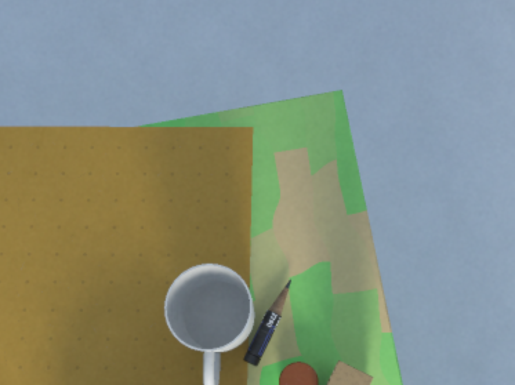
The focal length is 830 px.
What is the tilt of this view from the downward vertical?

15°

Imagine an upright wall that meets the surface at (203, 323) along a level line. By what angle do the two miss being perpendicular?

0°

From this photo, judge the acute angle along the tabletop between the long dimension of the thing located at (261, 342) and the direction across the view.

63°

